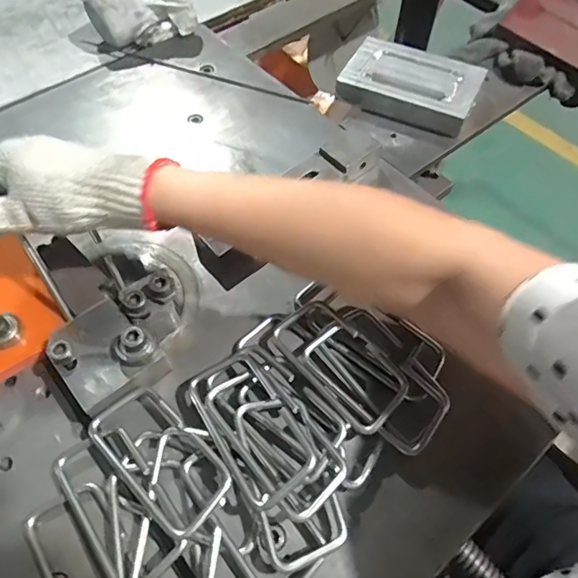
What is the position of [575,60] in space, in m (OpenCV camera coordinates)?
(0.357, -0.284, 0.604)

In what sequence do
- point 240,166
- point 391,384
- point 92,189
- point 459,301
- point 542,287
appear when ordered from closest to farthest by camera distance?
point 542,287, point 459,301, point 92,189, point 391,384, point 240,166

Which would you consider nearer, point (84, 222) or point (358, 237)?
point (358, 237)

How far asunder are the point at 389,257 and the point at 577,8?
0.534m

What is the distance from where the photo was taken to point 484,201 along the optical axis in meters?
1.697

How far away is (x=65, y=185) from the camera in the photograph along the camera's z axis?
1.060 ft

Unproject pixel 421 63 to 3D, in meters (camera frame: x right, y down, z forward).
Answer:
(0.148, -0.252, 0.541)

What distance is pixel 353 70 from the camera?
1.754 feet

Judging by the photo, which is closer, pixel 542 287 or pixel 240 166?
pixel 542 287

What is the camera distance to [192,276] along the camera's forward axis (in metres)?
0.417

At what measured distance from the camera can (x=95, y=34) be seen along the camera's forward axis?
0.618 meters

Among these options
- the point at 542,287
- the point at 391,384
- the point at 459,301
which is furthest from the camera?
the point at 391,384

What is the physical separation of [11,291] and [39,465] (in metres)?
0.142

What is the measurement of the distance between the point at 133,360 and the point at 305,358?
0.122 m

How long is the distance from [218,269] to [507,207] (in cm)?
148.7

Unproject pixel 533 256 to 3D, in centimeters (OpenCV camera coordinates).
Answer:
(14.7, -2.0, 29.1)

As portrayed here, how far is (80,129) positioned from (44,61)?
142 millimetres

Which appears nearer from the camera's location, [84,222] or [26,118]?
[84,222]

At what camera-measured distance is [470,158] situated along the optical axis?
158.9cm

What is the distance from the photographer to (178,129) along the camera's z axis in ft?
1.704

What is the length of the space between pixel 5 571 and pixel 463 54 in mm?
665

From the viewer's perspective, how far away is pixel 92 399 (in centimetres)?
33.2

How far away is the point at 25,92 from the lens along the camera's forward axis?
561 mm
